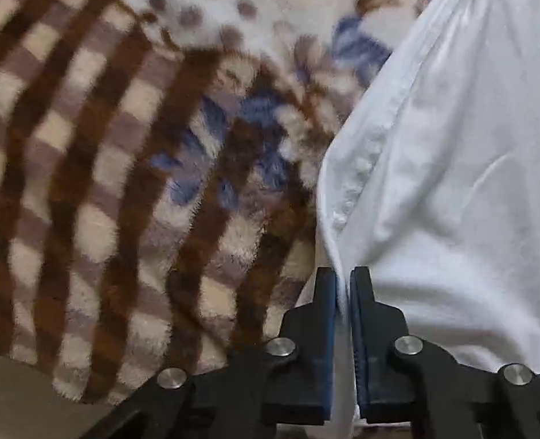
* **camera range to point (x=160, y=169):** 13.2 centimetres.
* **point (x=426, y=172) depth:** 16.2 centimetres.
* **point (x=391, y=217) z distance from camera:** 15.2 centimetres.
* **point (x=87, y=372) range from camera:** 12.7 centimetres.
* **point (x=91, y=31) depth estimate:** 12.1 centimetres.
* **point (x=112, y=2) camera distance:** 12.2 centimetres.
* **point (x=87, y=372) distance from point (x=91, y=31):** 14.1 centimetres.
